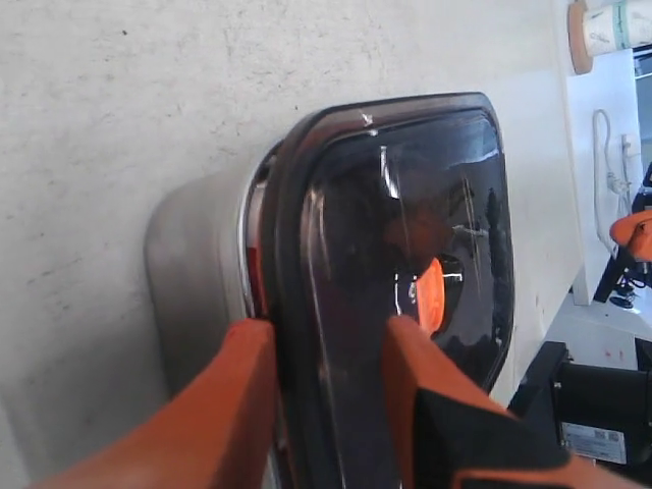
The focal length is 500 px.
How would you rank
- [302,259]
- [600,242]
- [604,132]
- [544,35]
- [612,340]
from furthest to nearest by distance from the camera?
1. [612,340]
2. [604,132]
3. [600,242]
4. [544,35]
5. [302,259]

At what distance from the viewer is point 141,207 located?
0.604 feet

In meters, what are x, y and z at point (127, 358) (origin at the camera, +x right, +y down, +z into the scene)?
(-0.069, 0.048, 0.176)

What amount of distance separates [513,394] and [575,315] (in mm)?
1297

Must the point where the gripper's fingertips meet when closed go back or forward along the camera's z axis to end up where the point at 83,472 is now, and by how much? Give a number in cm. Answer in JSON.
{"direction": "back", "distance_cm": 5.9}

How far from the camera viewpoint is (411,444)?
0.098 meters

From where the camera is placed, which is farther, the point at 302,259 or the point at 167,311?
the point at 167,311

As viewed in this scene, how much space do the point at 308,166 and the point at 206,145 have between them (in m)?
0.092

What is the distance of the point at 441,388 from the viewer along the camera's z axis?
0.084m

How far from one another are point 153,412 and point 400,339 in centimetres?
11.9

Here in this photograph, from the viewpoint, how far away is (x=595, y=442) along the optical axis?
0.540 meters

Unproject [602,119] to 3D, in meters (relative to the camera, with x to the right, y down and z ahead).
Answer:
(0.634, -0.232, 1.157)

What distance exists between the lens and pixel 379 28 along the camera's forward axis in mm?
342

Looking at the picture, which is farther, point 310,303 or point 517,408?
point 517,408

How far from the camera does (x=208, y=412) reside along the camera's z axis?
77 millimetres

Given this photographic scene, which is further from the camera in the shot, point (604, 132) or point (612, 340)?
point (612, 340)

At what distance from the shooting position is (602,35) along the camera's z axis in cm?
87.6

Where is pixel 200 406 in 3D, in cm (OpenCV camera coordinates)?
(-1.9, 2.9, 7.8)

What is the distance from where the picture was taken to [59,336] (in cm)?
15.8

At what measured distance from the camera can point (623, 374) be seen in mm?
543

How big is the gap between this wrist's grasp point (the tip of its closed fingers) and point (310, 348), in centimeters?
1.1

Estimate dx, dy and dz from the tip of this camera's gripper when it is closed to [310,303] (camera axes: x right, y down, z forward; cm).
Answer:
(-0.5, -1.1, 1.0)

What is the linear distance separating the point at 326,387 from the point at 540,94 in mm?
695

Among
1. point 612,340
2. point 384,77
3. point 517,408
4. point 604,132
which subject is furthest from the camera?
point 612,340

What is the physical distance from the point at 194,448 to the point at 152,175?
5.49 inches

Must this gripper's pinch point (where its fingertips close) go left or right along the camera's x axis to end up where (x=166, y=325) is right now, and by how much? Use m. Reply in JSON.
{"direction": "left", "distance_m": 0.058}

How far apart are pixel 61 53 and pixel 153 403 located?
12.4cm
